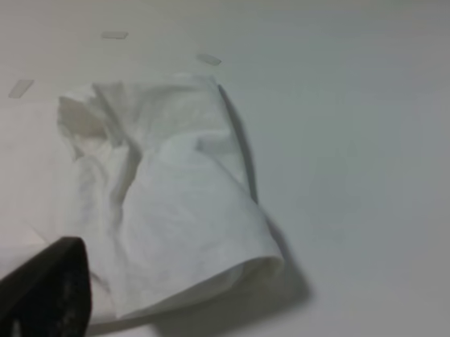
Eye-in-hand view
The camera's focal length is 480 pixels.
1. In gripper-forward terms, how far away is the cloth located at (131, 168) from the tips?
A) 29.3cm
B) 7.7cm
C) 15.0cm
A) 29.3cm
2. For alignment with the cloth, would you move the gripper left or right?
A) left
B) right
A) left
